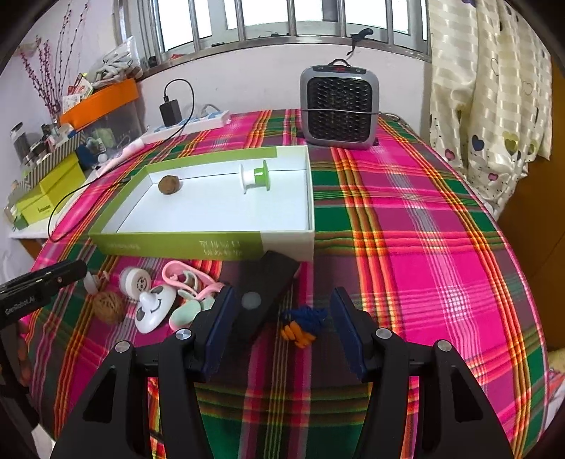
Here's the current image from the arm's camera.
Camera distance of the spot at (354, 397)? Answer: Approximately 0.099 m.
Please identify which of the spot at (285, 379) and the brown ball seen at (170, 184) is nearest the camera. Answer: I'd say the spot at (285, 379).
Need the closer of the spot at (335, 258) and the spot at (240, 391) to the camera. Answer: Looks like the spot at (240, 391).
